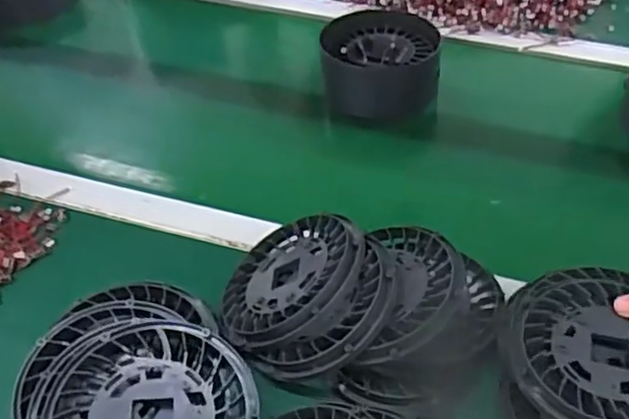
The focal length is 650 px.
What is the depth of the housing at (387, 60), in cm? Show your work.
Edges: (321, 67), (439, 67)
Actual size ≈ 14.2 cm
Size in pixels = 439 - 321 = 118 px
Distance = focal length * actual size / size in pixels = 650 * 14.2 / 118 = 78.2 cm
